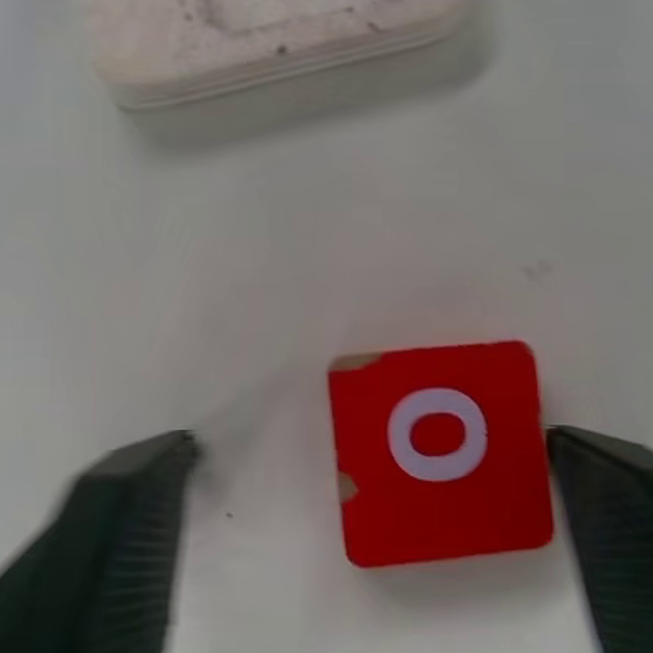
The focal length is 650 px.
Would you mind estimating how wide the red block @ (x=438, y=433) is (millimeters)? roughly 31 millimeters
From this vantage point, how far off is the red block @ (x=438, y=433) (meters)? Looks like 0.096 meters.
